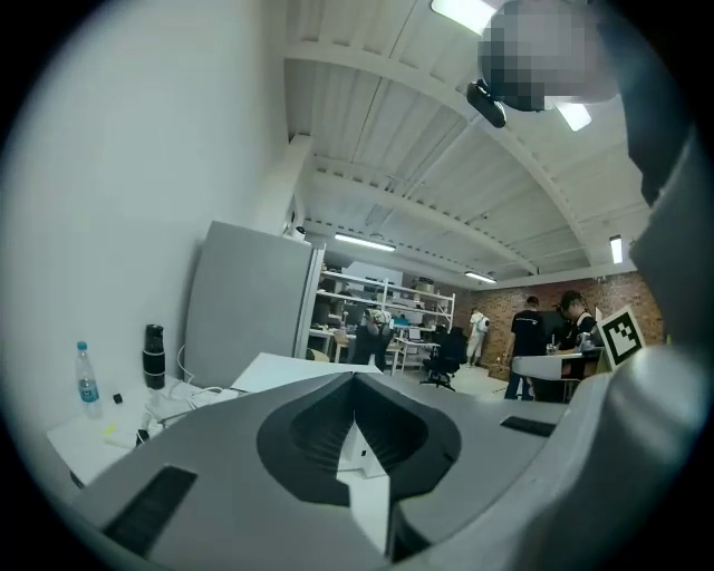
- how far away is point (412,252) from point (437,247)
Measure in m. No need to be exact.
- About 0.67 meters
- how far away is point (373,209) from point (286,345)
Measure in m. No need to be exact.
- About 2.74 meters
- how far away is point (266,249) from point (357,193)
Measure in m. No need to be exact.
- About 1.93 meters
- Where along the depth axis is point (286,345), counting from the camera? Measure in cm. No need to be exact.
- About 68 centimeters
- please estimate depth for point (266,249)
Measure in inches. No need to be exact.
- About 27 inches
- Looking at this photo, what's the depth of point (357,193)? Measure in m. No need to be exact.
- About 2.19 meters
